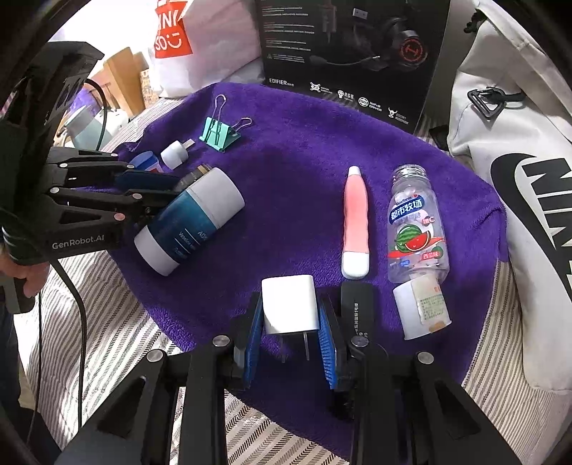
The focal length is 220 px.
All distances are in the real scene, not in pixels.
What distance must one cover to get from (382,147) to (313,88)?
0.444 feet

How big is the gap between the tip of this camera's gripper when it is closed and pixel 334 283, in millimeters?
28

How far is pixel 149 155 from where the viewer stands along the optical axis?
0.512 feet

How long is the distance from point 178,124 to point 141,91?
2.176 feet

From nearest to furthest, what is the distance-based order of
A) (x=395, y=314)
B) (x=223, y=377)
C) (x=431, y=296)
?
(x=223, y=377), (x=431, y=296), (x=395, y=314)

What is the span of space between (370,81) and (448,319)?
0.741 feet

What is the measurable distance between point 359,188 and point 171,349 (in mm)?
172

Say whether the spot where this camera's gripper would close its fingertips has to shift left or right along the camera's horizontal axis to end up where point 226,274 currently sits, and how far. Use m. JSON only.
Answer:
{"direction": "left", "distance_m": 0.043}

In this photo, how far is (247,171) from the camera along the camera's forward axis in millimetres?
176

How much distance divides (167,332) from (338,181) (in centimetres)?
15.4

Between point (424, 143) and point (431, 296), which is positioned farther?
point (424, 143)

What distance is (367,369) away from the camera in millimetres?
62

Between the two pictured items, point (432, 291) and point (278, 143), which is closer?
point (432, 291)

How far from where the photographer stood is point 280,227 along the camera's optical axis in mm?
150

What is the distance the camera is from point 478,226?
12.0cm

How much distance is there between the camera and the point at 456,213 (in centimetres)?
13.9

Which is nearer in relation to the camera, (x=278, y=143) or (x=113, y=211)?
(x=113, y=211)

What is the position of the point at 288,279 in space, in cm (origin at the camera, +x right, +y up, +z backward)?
(-0.1, -1.7, -10.8)

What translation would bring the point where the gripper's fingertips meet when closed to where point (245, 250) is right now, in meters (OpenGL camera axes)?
(-0.031, 0.032, -0.016)

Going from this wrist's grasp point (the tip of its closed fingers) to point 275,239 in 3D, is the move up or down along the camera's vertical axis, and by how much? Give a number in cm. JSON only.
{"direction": "up", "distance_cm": 3.9}

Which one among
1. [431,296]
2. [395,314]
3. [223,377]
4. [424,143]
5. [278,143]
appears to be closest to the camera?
[223,377]

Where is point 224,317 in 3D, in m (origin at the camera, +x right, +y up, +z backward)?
(-0.041, -0.045, -0.126)

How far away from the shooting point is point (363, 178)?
0.164 meters

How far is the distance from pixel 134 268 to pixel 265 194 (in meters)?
0.107

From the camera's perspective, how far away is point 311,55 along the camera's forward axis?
179 millimetres

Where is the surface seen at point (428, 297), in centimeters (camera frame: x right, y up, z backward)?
(7.1, -2.8, -9.6)

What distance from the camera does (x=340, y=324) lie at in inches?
3.61
